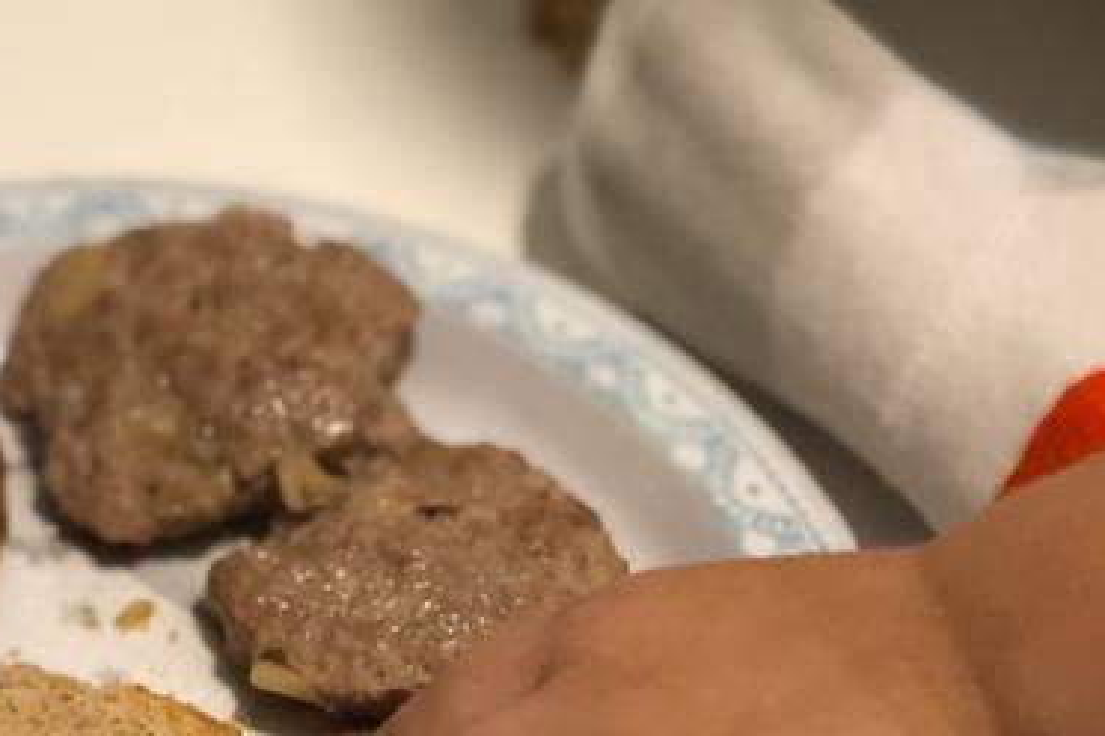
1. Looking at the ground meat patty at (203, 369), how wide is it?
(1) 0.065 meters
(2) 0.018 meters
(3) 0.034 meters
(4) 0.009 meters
(1) 0.065 meters
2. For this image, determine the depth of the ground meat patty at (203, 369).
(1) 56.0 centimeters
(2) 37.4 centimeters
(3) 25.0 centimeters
(1) 56.0 centimeters
